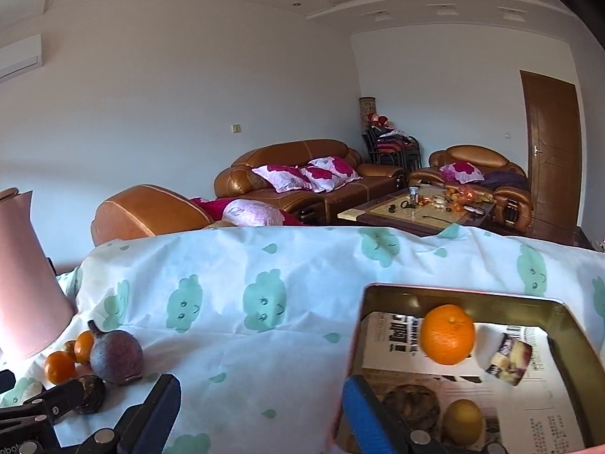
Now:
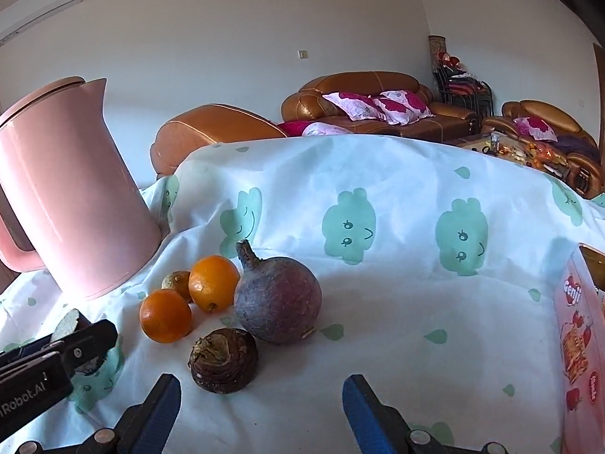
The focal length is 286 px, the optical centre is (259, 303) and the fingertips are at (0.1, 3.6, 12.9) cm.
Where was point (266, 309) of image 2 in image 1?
[103, 362]
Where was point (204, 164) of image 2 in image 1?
[97, 260]
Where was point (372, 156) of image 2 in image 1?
[205, 247]
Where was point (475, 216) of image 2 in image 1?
[274, 283]
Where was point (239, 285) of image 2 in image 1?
[92, 348]
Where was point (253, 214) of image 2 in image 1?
[124, 299]
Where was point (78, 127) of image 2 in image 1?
[13, 231]
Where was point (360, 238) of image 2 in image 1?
[190, 312]
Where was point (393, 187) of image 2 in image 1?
[217, 271]
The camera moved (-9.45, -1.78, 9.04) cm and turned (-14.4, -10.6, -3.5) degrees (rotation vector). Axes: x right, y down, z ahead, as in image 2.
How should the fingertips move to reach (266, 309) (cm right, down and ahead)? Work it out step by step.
Same point in image 1: (103, 362)
Lens distortion: too large to triangulate
Depth ≈ 14.3 cm
Right of the camera = (x - centre x) * depth / focal length = (266 - 259) * 14.3 / 286 = 0.4 cm
Down from the camera = (y - centre y) * depth / focal length = (309 - 303) * 14.3 / 286 = 0.3 cm
From the fingertips = (right, down, depth) - fingertips = (0.4, 0.3, 14.3) - (0.1, 3.6, 12.9) = (0.3, -3.3, 1.4) cm
Would closing now pinch that exact spot? no
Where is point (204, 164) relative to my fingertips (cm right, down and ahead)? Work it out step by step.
Same point in image 1: (97, 260)
Lens distortion: too large to triangulate
Depth ≈ 26.3 cm
Right of the camera ≈ -5.6 cm
Down from the camera ≈ -14.2 cm
From the fingertips = (right, down, depth) - fingertips = (-5.6, -14.2, 26.3) - (0.1, 3.6, 12.9) = (-5.7, -17.8, 13.4) cm
Would closing now pinch that exact spot? no
